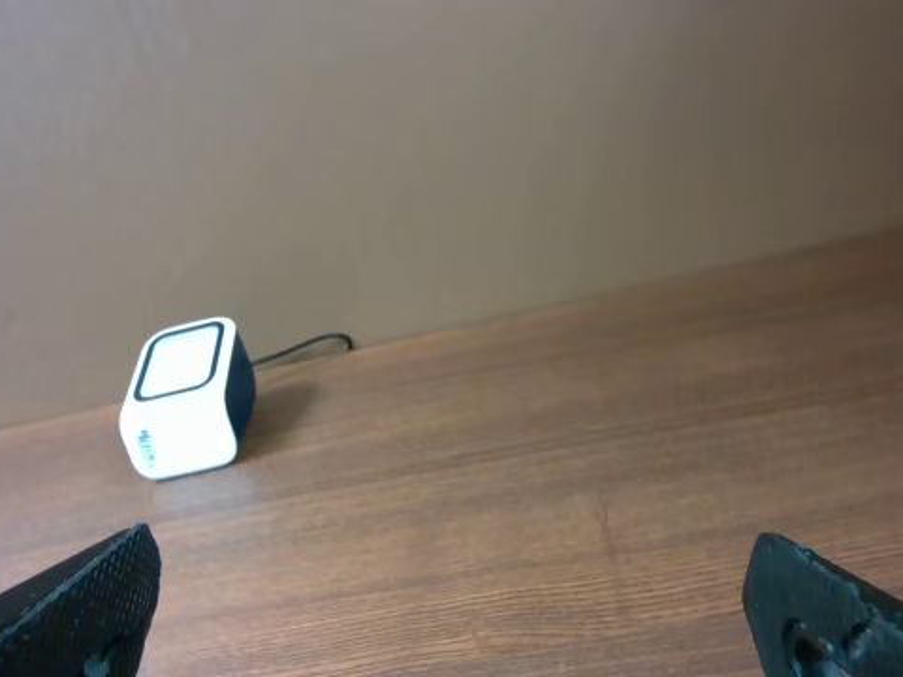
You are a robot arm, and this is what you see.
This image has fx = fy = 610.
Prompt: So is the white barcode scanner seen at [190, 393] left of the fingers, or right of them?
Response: left

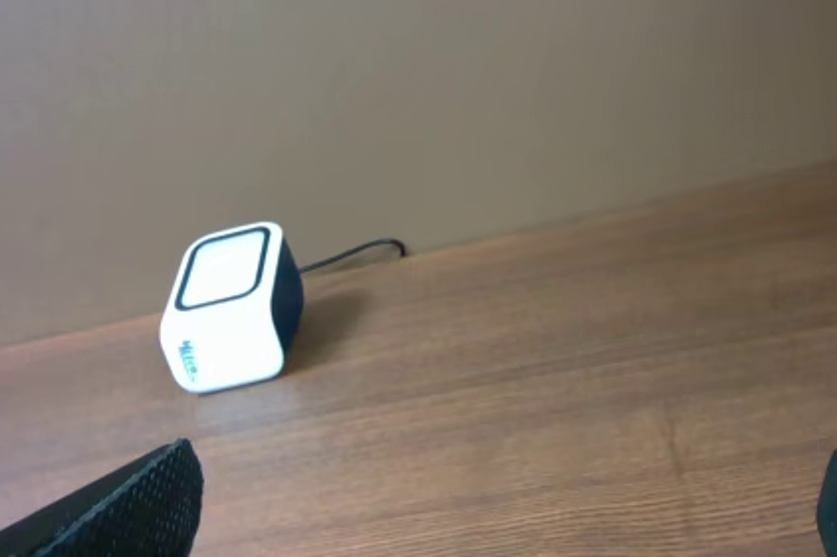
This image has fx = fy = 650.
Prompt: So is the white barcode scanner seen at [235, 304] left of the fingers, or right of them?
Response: left

